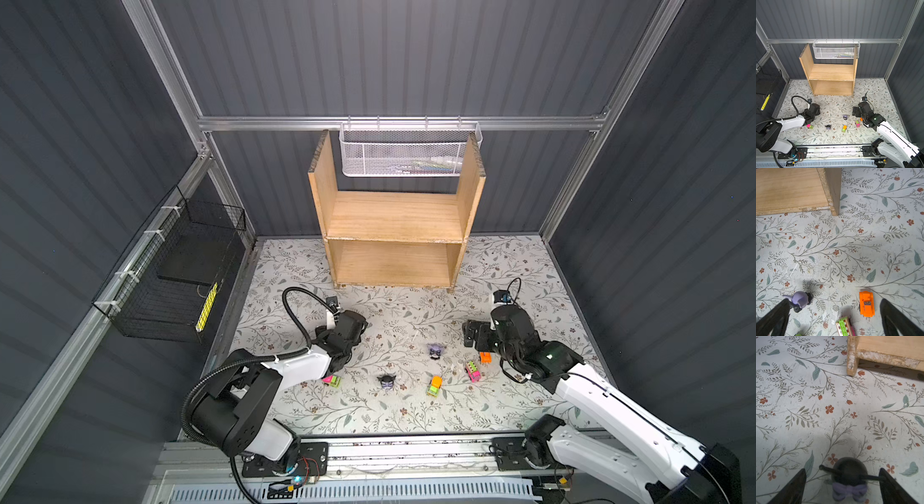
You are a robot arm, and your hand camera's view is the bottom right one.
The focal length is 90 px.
Question: From the camera, how far is the black-and-purple pointed-eared figurine at (849, 472) in millimeters? Answer in a sentence.
Answer: Along the camera's viewing axis, the black-and-purple pointed-eared figurine at (849, 472) is 87 mm out.

Question: For the black-and-purple pointed-eared figurine at (849, 472), what's the left/right correction for the gripper in millimeters? Answer in a sentence.
Answer: The left/right gap between the gripper fingers and the black-and-purple pointed-eared figurine at (849, 472) measures 7 mm to the right.

